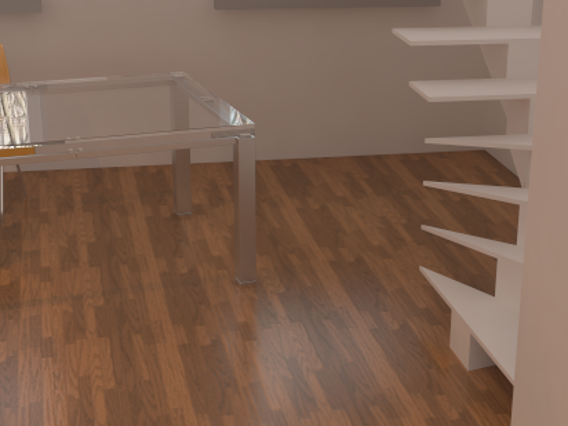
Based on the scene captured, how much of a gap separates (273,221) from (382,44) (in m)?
1.57

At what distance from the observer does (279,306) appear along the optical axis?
533cm

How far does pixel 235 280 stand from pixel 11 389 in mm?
1332

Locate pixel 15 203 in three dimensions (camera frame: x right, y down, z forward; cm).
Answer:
(-143, -5, 666)

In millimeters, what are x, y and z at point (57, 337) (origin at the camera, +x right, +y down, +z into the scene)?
(-920, 507, 5040)

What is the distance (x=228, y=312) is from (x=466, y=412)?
4.24 ft

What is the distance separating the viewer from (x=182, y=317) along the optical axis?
5222 mm

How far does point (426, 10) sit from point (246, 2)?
1.11 m

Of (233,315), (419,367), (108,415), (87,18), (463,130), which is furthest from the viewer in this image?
(463,130)

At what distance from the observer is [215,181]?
7.05 m

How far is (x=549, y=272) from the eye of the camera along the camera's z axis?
12.7ft

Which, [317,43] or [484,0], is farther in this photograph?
[317,43]

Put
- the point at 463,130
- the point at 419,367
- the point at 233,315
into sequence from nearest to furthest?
the point at 419,367 < the point at 233,315 < the point at 463,130

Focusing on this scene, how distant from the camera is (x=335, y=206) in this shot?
6635 millimetres

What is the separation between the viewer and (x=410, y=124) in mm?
7557

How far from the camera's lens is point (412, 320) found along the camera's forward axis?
17.0 ft

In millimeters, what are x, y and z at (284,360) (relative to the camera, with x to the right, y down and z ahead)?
(4, 583, 4824)

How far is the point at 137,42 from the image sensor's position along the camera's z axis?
23.3 ft

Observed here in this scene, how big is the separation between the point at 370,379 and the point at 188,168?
211cm

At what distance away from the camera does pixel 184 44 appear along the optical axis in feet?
23.4

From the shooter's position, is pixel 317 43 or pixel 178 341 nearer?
pixel 178 341

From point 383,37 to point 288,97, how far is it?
0.67 meters

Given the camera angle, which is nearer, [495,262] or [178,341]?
[178,341]
